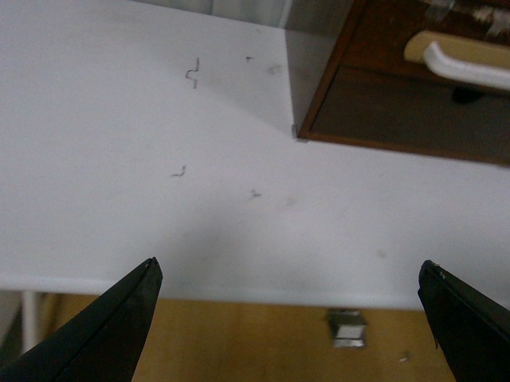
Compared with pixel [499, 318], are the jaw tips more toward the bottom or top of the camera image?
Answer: Top.
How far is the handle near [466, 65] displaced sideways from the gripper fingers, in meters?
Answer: 0.187 meters right.
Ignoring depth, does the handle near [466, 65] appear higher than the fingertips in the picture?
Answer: Yes.
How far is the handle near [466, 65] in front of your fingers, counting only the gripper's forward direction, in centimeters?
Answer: 23.5 centimeters.
